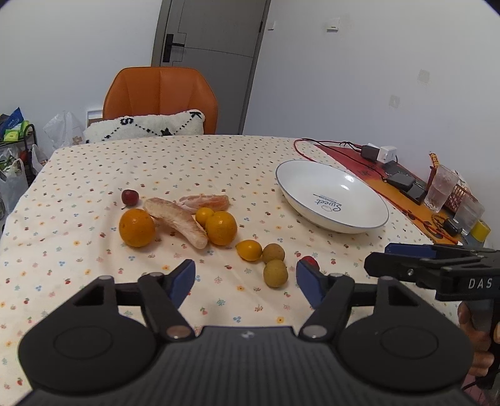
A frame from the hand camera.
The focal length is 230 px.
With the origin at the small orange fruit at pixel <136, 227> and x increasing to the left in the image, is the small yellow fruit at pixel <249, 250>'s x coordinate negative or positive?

negative

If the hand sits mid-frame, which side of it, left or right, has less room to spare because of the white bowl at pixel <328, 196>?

right

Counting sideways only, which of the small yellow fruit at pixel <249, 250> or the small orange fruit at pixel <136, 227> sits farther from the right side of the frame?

the small orange fruit

